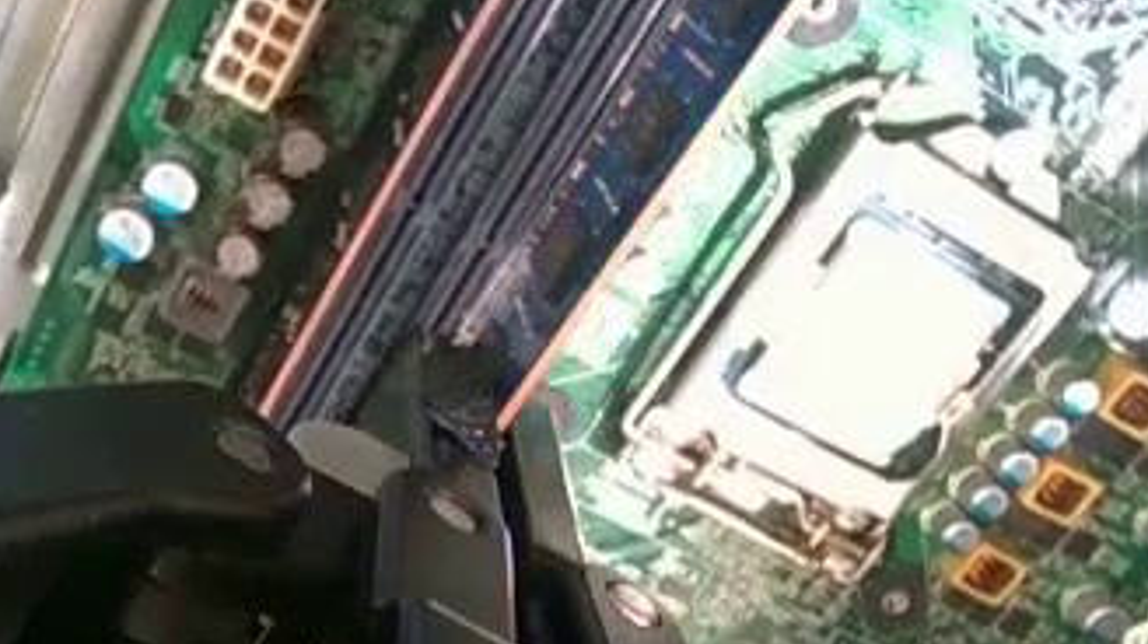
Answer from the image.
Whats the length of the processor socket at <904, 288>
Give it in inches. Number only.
2.6

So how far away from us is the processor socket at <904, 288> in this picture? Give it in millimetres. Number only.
213

